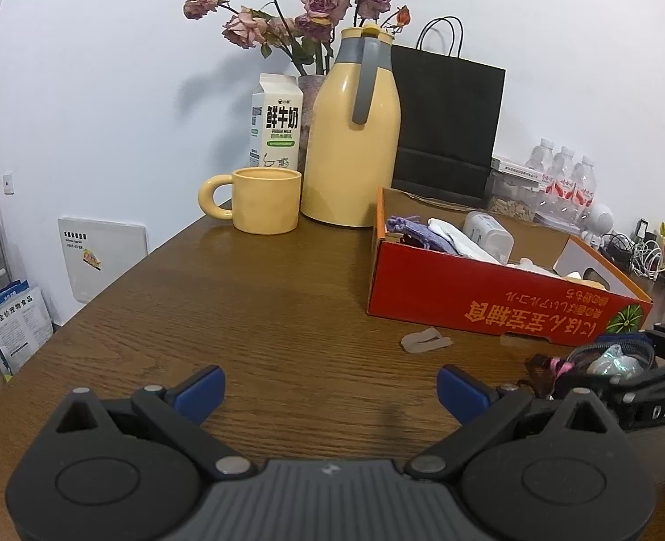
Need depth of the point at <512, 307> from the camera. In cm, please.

Roughly 26.3 centimeters from the viewpoint.

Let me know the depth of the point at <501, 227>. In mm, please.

Maybe 388 millimeters.

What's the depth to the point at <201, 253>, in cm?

The depth is 36.7 centimeters.

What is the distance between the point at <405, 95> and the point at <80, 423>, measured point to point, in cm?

Just about 63.3 centimeters.

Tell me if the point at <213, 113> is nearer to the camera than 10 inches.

No.

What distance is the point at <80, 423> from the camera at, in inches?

I'd say 2.7 inches.

